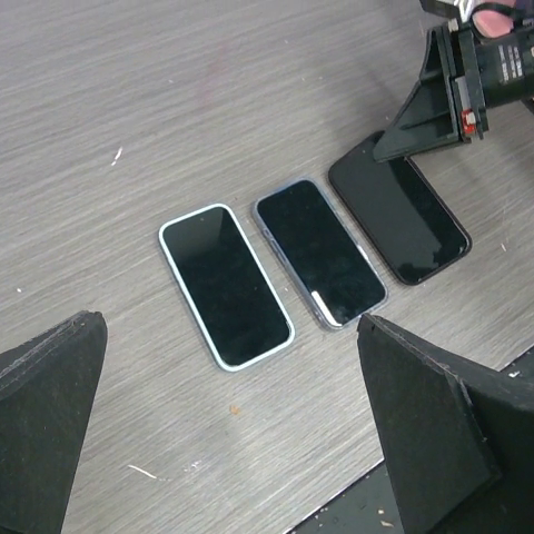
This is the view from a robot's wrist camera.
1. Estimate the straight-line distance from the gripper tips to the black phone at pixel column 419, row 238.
35.7 cm
